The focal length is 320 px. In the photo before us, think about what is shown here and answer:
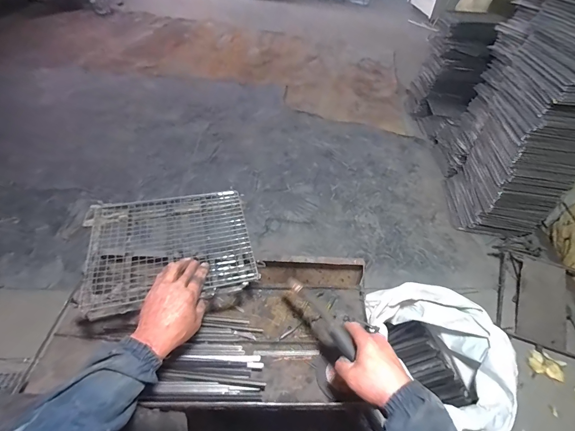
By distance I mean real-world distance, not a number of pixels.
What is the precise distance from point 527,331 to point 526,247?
44.0cm

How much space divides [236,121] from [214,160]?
412mm

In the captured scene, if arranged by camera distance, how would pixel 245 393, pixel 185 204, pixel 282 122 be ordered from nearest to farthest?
pixel 245 393, pixel 185 204, pixel 282 122

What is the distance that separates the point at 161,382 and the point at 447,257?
1148mm

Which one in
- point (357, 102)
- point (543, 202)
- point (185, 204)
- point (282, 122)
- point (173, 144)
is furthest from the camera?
point (357, 102)

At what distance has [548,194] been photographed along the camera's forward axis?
123.2 centimetres

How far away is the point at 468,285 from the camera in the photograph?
3.857 ft

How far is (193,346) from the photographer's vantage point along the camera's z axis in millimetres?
608

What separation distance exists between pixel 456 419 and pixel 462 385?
21.7cm

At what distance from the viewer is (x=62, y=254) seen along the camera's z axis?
122.2 cm

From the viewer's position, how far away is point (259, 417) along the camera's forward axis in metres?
0.859

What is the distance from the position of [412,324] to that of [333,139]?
1.214 meters

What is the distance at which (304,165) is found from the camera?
5.546ft

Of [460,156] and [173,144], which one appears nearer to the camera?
[460,156]

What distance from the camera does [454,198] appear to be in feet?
4.951

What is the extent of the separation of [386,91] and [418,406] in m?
2.491

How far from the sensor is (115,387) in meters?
0.411

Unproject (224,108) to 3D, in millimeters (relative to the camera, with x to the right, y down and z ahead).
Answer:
(-397, -682, 2072)

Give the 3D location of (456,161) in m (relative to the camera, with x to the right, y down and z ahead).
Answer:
(0.873, -0.279, 1.598)

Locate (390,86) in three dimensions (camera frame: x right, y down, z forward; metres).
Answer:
(0.824, -1.023, 2.506)

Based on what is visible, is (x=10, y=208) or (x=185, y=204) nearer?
(x=185, y=204)

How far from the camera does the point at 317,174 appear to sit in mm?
1640

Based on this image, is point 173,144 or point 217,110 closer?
point 173,144
